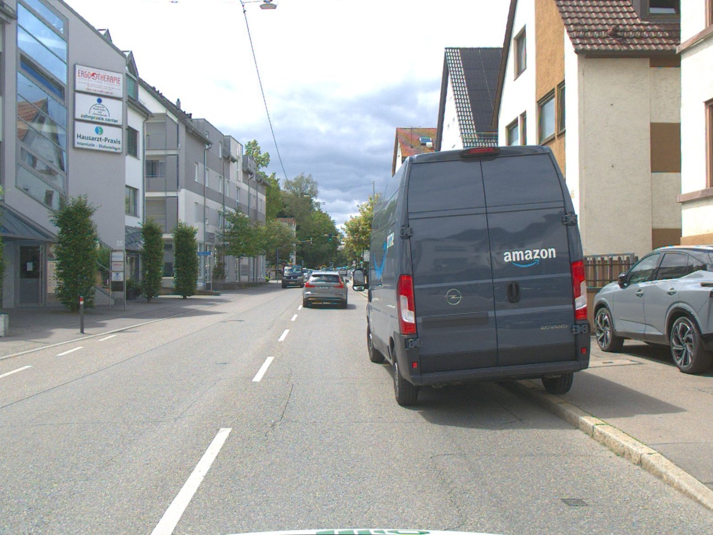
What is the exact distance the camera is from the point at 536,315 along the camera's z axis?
7541mm

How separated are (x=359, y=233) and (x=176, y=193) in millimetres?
27404

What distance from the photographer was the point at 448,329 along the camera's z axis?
7493mm

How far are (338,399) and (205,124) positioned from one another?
51007 millimetres

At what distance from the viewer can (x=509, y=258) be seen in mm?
7508

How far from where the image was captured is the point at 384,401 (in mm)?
8648

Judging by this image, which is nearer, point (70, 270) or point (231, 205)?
point (70, 270)

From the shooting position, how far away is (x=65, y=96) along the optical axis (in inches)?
1102

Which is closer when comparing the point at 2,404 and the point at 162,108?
the point at 2,404

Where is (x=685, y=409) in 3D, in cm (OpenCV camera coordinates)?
(334, 137, 741)

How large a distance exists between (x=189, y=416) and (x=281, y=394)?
5.45 ft

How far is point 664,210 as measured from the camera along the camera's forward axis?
813 inches

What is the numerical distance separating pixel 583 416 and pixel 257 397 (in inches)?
152

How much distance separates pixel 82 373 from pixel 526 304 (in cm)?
742

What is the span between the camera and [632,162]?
67.5ft

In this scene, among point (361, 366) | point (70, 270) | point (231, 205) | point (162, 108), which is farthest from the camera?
point (231, 205)

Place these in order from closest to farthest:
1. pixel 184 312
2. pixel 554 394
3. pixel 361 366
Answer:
pixel 554 394 → pixel 361 366 → pixel 184 312

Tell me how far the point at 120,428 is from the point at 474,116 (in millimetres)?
32591

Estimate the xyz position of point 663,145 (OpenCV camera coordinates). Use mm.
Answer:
(8714, -3312, 20668)

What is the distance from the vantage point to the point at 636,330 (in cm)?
1097

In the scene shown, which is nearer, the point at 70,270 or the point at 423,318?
the point at 423,318

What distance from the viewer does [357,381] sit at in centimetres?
1016

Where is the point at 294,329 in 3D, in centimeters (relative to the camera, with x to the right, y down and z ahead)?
(-168, 161, 1959)
